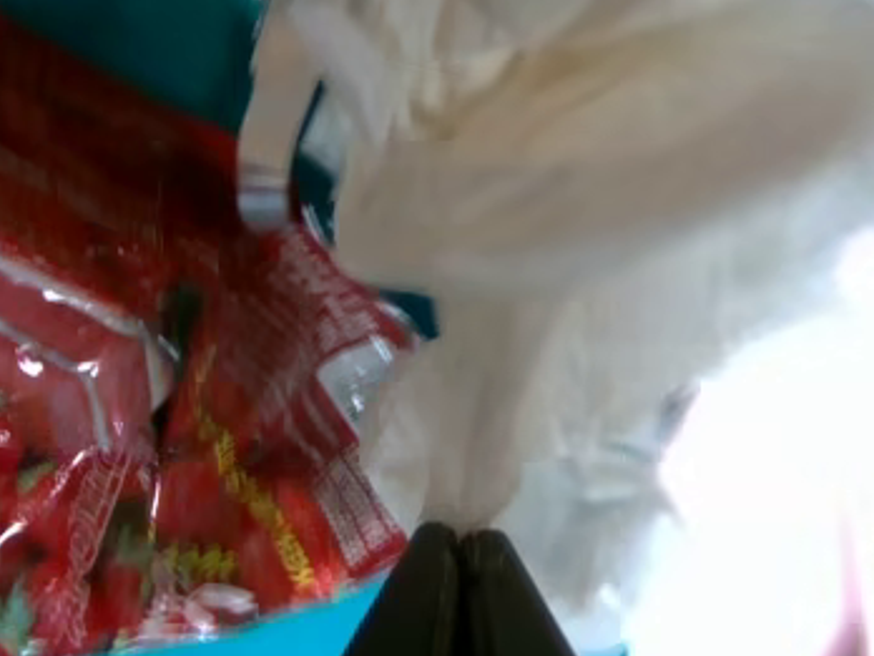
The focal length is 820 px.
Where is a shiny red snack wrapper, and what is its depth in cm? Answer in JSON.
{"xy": [149, 350], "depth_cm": 10.3}
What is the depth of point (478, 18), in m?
0.105
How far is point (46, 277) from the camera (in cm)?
9.4
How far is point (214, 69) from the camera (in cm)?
12.2
